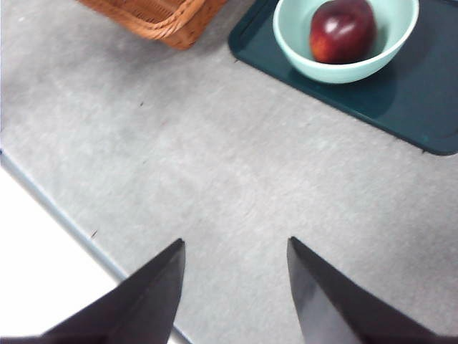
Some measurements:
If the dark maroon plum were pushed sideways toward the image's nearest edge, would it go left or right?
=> right
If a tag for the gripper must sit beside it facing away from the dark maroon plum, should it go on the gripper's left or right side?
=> left
